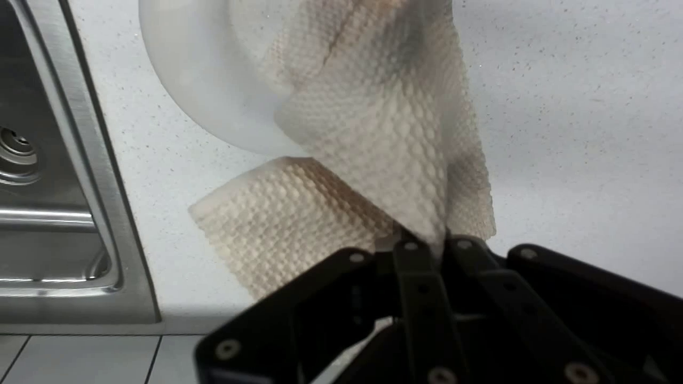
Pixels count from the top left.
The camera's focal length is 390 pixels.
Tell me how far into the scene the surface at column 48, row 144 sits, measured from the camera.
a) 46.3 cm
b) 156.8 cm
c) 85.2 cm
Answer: a) 46.3 cm
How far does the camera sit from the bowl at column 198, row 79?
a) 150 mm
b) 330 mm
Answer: b) 330 mm
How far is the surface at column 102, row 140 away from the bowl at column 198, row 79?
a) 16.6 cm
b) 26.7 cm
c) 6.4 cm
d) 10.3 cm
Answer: a) 16.6 cm
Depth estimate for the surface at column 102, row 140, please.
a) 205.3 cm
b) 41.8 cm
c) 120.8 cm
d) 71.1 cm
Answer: b) 41.8 cm
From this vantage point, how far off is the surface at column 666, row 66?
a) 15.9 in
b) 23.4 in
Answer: a) 15.9 in
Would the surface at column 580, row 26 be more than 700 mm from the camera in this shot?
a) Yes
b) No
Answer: b) No
